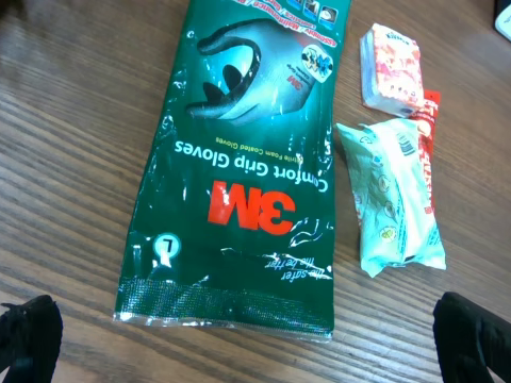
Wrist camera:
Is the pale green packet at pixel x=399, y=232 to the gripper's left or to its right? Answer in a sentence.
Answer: With the gripper as reference, the pale green packet at pixel x=399, y=232 sits to the right.
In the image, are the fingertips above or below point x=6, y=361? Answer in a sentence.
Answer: In the image, the fingertips are above point x=6, y=361.
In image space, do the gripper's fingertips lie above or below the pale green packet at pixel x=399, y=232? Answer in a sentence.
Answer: The gripper's fingertips appear below the pale green packet at pixel x=399, y=232 in the photo.
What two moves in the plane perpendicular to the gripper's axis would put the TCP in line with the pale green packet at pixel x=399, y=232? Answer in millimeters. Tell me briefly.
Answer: Go 103 millimeters right and 61 millimeters down.
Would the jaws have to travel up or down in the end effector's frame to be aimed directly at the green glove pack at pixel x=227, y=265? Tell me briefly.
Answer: It's down.
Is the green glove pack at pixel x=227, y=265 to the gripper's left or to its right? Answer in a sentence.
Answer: With the gripper as reference, the green glove pack at pixel x=227, y=265 sits to the left.
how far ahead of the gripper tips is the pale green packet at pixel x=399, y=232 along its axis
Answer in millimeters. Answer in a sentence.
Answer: In the gripper's forward direction, the gap from the tips to the pale green packet at pixel x=399, y=232 measures 136 millimeters.
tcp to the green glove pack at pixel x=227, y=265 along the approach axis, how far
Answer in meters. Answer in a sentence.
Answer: Projected onto the approach axis, the distance from the fingertips to the green glove pack at pixel x=227, y=265 comes to 0.103 meters.
